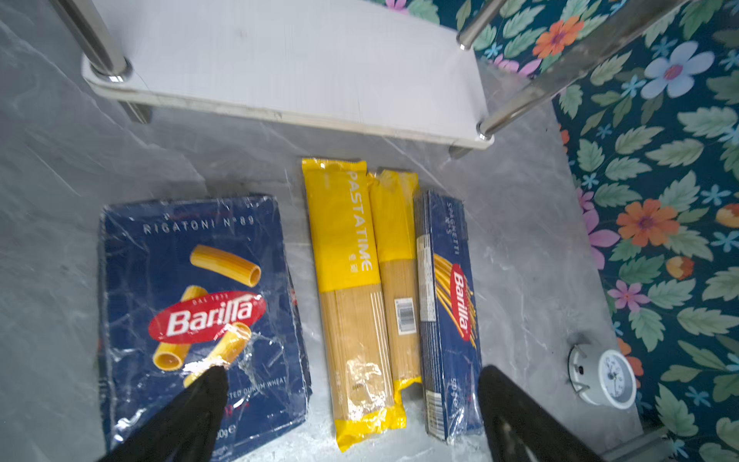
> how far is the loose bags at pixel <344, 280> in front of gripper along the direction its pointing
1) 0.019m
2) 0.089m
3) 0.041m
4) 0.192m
4
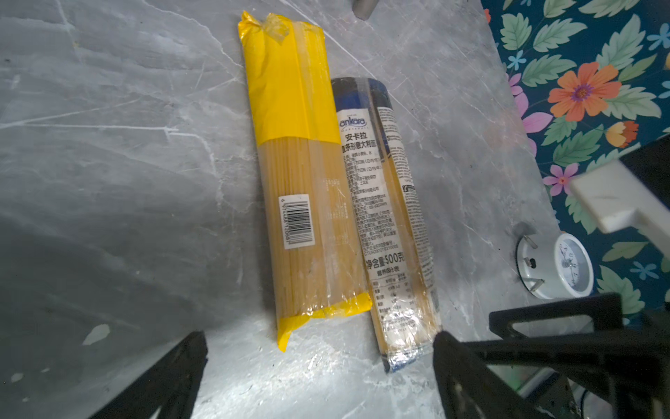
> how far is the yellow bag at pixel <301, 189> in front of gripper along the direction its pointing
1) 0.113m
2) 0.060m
1
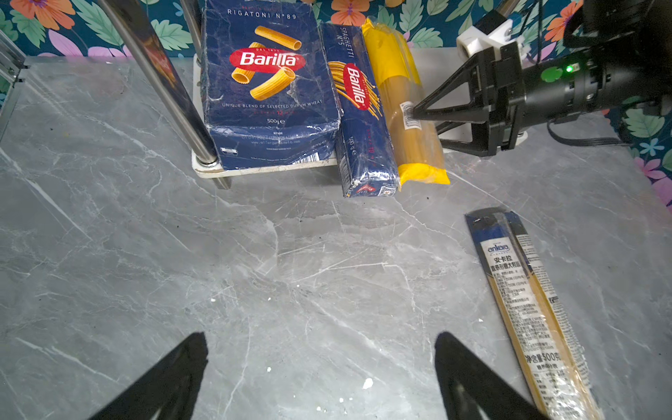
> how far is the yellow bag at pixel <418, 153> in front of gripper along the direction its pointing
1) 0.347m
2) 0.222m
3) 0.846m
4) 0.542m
2
